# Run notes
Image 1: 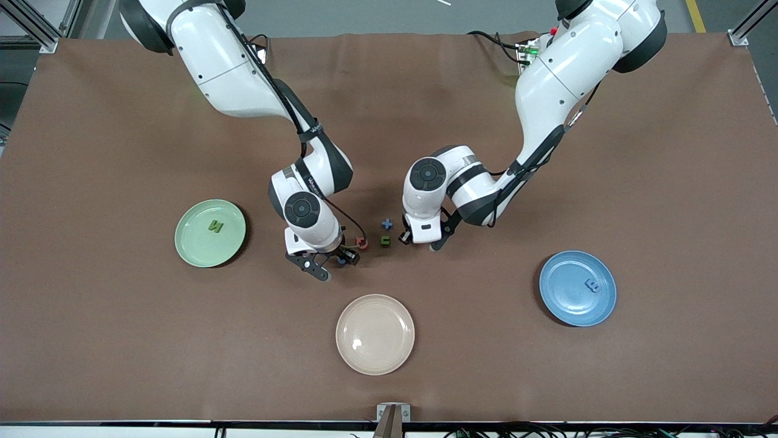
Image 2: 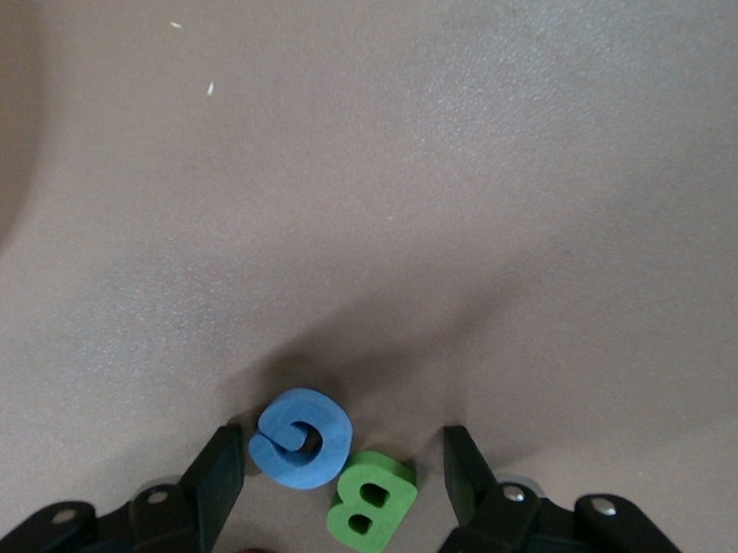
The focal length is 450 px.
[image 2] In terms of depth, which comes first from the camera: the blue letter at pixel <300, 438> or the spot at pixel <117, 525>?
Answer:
The spot at pixel <117, 525>.
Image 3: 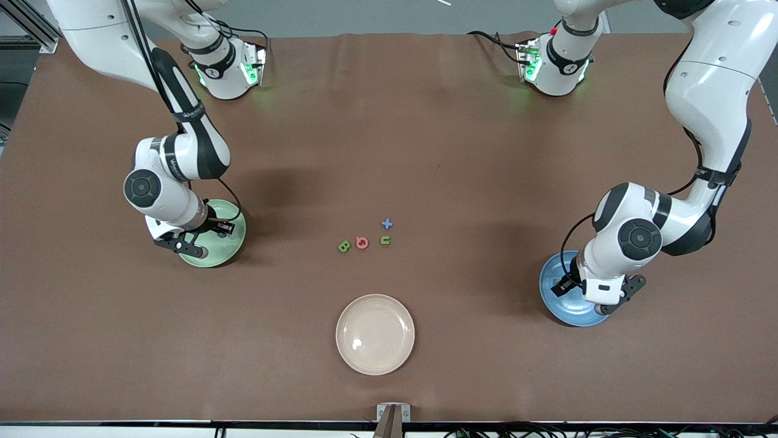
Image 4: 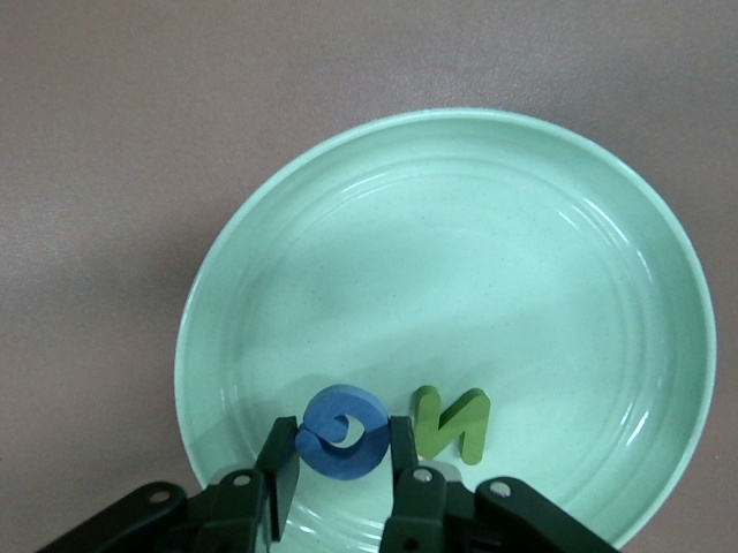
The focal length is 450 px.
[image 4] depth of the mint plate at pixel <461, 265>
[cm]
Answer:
Around 17.7 cm.
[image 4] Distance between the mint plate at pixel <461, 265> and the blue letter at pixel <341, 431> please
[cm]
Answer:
Around 7.8 cm.
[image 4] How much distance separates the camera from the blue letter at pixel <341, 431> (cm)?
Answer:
Around 15.2 cm.
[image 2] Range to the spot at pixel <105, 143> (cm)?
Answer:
Around 13.7 cm.
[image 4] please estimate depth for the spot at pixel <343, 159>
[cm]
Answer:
Around 15.2 cm.
